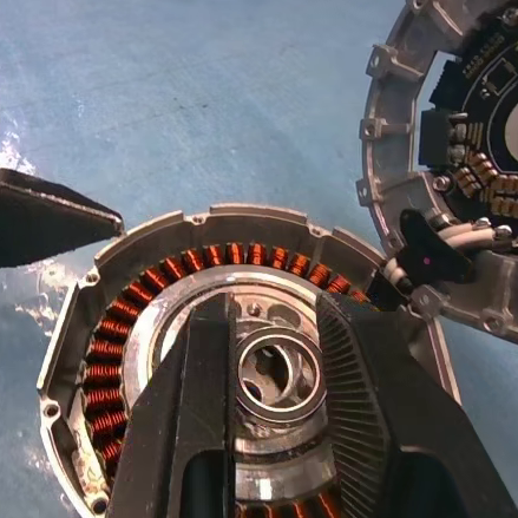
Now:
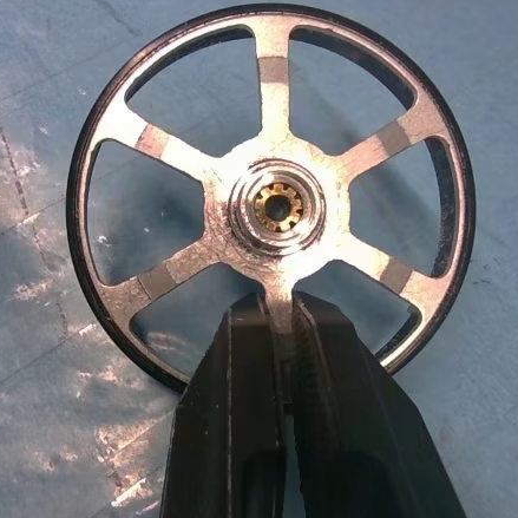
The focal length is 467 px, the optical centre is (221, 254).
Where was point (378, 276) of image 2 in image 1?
out of view
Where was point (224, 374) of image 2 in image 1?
on the gripper
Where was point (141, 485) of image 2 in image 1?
out of view
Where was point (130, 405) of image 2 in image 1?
out of view
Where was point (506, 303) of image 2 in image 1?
out of view
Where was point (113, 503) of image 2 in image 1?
out of view
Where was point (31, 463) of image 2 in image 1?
out of view
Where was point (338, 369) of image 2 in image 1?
on the gripper
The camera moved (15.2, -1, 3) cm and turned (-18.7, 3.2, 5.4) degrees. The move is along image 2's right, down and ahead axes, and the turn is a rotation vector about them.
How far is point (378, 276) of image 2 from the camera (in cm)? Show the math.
In image 1: out of view, so can't triangulate
Estimated depth ≈ 9.4 cm
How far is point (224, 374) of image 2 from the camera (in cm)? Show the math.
In image 1: it moves with the camera, so can't triangulate
Estimated depth ≈ 7.2 cm
